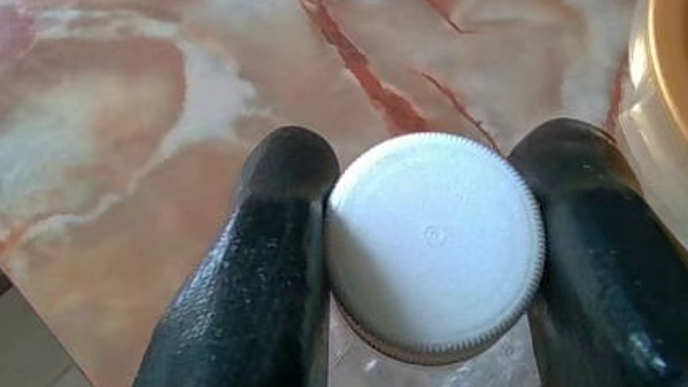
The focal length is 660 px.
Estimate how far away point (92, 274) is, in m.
0.216
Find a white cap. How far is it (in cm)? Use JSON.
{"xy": [437, 244], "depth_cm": 8.0}
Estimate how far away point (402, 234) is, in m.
0.081
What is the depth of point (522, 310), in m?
0.078
